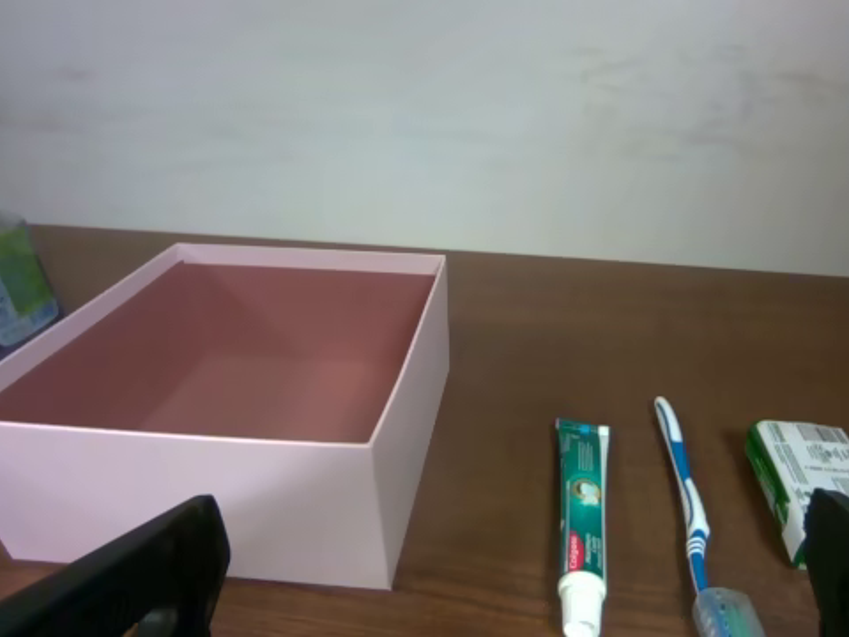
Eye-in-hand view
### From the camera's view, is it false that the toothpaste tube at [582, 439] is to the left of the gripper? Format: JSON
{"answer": "yes"}

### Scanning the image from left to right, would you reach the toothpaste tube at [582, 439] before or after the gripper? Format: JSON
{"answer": "after"}

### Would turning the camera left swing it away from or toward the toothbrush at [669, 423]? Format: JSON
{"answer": "away from"}

